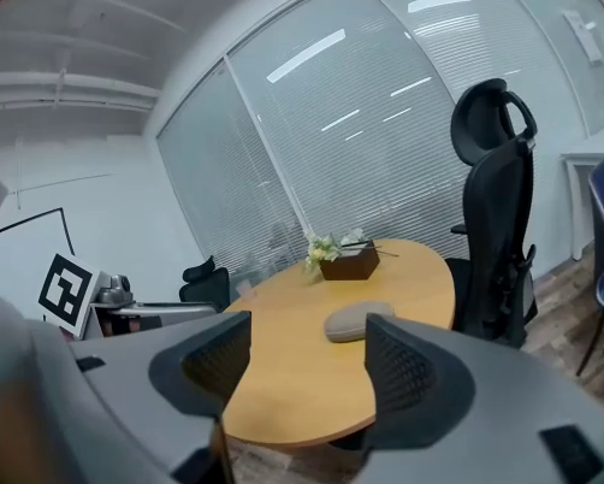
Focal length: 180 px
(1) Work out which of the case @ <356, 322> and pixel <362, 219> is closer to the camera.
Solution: case @ <356, 322>
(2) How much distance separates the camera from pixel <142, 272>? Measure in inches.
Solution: 48.2
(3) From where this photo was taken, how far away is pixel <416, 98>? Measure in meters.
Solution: 0.674
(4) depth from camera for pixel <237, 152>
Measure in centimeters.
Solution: 113.9
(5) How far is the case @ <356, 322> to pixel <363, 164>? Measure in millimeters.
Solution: 823
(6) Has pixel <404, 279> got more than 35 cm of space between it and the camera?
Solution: yes
